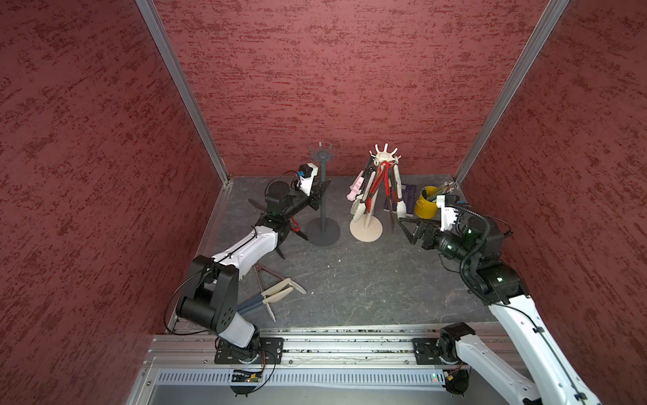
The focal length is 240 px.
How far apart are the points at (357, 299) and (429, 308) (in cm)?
24.8
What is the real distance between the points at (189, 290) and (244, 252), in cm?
11.9
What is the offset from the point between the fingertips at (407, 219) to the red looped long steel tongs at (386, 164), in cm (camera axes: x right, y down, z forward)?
-5.7, -15.8, 1.8
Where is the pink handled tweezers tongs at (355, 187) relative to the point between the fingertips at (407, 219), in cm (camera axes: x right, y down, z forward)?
-13.8, -9.9, 10.5
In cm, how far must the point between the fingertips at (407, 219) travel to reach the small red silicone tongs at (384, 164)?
17.0
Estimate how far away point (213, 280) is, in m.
0.495
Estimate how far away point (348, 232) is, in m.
1.033
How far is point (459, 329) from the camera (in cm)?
67.5
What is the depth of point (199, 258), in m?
0.476
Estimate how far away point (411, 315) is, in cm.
82.6
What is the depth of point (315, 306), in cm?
84.6
